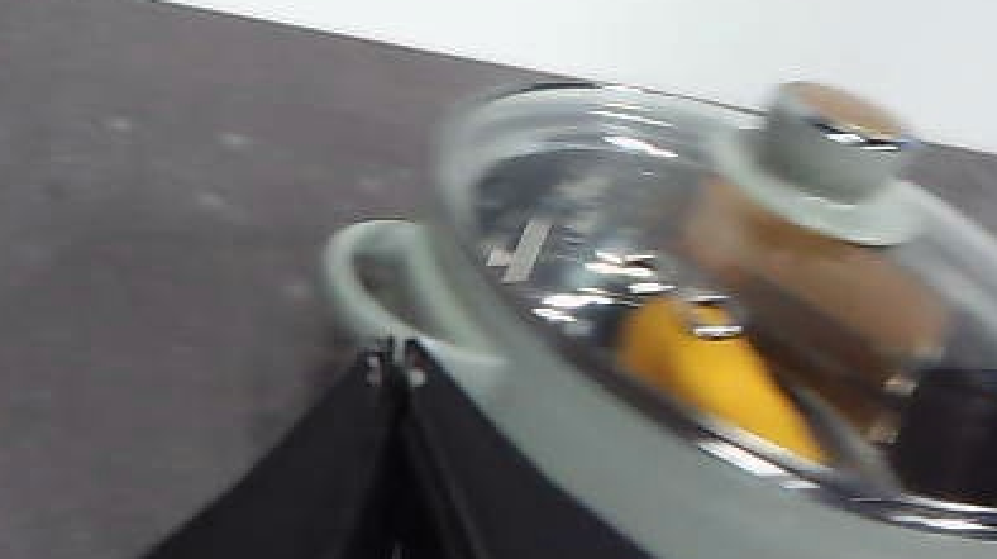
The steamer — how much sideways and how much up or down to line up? 4.9 centimetres right, 10.3 centimetres down
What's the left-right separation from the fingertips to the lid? 13.5 centimetres right
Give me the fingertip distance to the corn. 30.3 centimetres
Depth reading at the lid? 40.0 centimetres
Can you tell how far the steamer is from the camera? 30.2 centimetres
